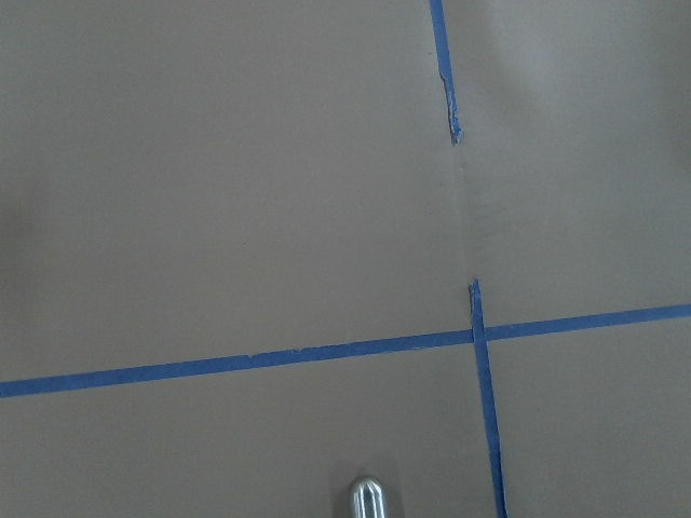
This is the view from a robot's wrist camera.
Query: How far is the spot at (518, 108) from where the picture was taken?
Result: 39.9 cm.
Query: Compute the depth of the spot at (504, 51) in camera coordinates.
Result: 40.3 cm.
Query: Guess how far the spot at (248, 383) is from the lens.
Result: 34.3 cm.
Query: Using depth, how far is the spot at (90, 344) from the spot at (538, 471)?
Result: 32.6 cm.
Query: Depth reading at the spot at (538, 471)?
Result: 36.5 cm.
